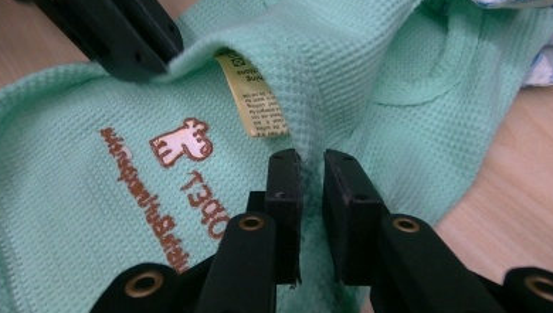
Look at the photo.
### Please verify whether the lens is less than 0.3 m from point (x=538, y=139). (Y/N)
Y.

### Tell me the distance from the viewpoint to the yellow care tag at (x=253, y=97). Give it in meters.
0.09 m.

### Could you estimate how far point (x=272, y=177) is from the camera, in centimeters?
8 cm.

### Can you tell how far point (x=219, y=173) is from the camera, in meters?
0.11 m.

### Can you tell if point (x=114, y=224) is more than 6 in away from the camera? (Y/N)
N.

